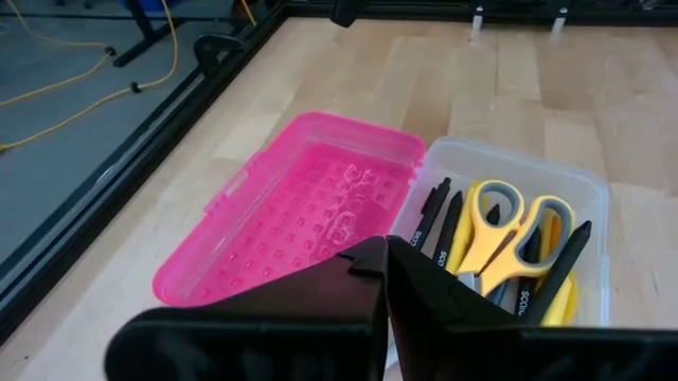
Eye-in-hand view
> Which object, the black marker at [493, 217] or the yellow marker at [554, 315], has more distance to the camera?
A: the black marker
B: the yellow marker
A
